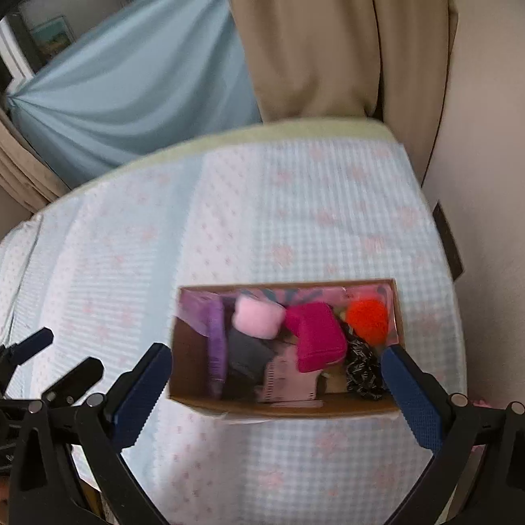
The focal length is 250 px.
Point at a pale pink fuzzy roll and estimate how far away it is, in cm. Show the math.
Position in the image: (258, 317)
Edges: (233, 312), (282, 322)
Size in pixels = √((282 − 233)² + (322 − 312)²) = 50 px
Actual size ≈ 6.8 cm
Depth = focal length × actual size ÷ size in pixels = 250 × 6.8 ÷ 50 = 34.0 cm
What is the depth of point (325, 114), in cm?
61.8
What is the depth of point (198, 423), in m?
0.35
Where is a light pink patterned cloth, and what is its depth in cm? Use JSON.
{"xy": [286, 382], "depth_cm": 29.8}
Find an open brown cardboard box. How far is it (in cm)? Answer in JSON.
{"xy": [282, 406], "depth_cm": 27.5}
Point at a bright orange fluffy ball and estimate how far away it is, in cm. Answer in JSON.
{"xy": [367, 317], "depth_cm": 31.6}
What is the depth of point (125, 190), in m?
0.67
